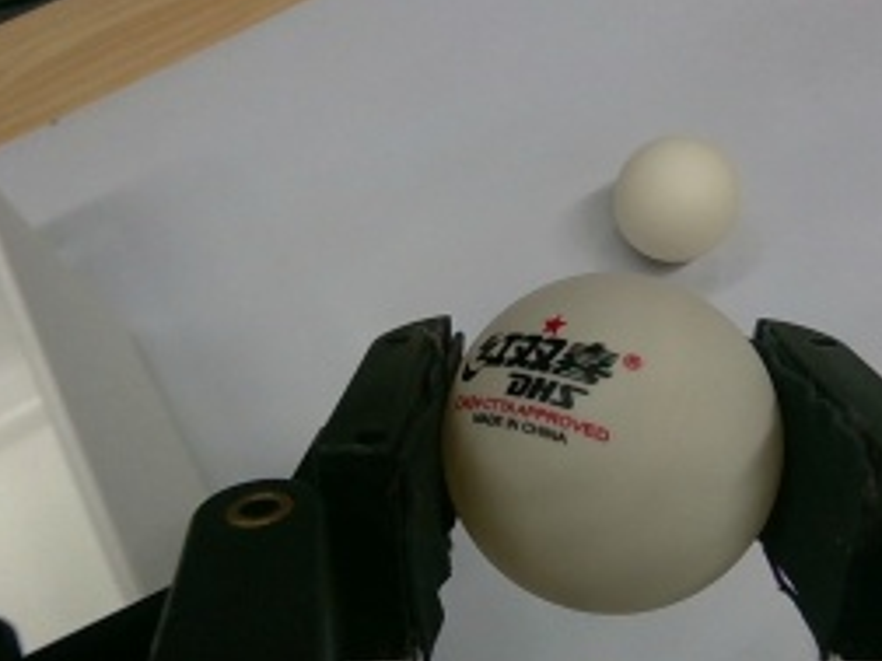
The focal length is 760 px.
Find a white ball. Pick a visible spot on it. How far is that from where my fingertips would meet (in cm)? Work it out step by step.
Where the fingertips would meet: at (597, 407), depth ≈ 11.4 cm
White ball: at (677, 180), depth ≈ 23.0 cm
Ahead = object depth − fingertip depth = 23.0 − 11.4 = 11.6 cm
Right of the fingertips ≈ 3.4 cm
Down from the fingertips ≈ -6.1 cm
Distance = √(ahead² + right² + down²) = √(11.6² + 3.4² + (-6.1)²) = 13.5 cm
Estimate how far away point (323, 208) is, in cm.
27.2
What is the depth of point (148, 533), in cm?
14.6
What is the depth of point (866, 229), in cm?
26.3
